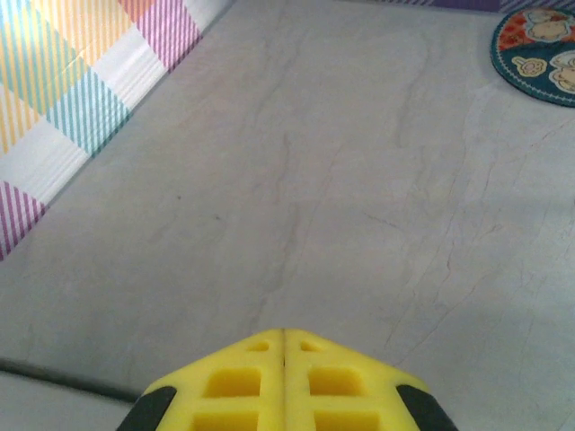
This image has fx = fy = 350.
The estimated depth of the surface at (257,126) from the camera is 43 centimeters.
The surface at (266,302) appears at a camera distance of 32 centimeters.
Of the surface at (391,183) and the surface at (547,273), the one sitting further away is the surface at (391,183).
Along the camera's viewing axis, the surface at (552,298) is 26 centimeters out.
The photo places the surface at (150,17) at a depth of 49 centimeters.
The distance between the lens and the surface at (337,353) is 8 centimeters.
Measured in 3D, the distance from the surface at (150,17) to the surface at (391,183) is 41 centimeters.
